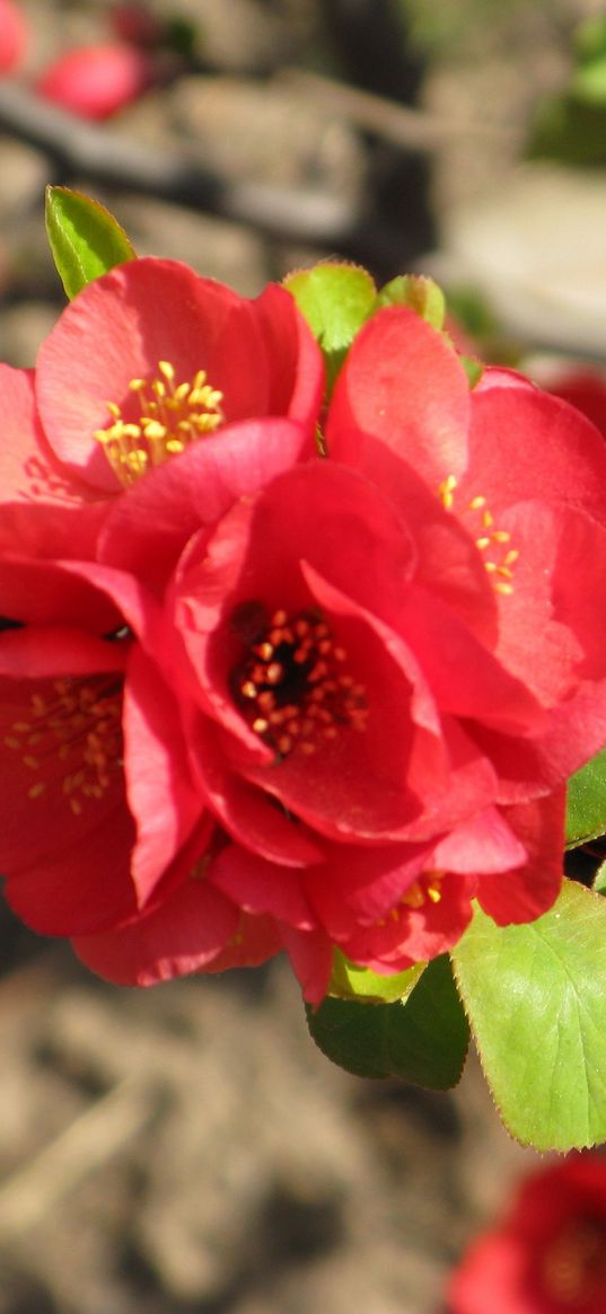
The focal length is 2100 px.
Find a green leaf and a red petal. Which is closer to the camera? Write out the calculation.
Green leaf: pixel (398, 1033), depth ≈ 18.1 cm
Red petal: pixel (156, 774), depth ≈ 15.0 cm
Depths: 15.0 < 18.1
Answer: red petal
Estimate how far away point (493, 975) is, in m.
0.177
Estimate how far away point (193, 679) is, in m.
0.151
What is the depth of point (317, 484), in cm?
15.2
